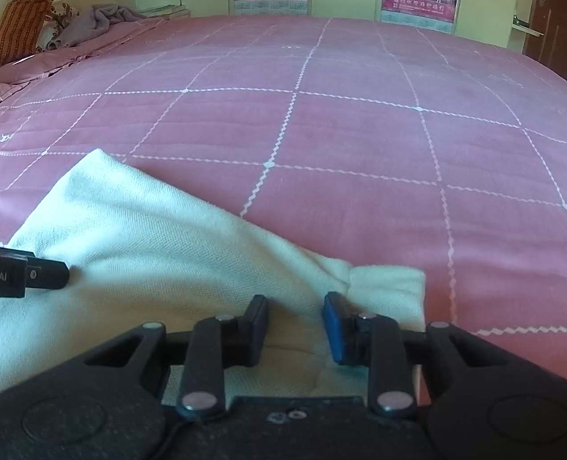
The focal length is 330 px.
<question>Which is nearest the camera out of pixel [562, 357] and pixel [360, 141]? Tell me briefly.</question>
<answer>Pixel [562, 357] is the nearer one.</answer>
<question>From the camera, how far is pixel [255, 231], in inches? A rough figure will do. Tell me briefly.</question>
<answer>7 inches or so.</answer>
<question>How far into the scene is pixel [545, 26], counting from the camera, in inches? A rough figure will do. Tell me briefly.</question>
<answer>Pixel [545, 26] sits about 57 inches away.</answer>
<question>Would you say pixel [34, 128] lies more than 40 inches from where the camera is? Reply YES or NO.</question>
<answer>NO.</answer>
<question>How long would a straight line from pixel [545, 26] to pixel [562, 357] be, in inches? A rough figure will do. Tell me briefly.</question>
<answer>Around 103 inches, point to point.</answer>
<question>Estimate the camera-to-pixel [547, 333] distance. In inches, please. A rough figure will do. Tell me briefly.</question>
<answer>6 inches.</answer>
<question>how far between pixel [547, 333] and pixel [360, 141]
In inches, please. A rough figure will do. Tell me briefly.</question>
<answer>10 inches</answer>
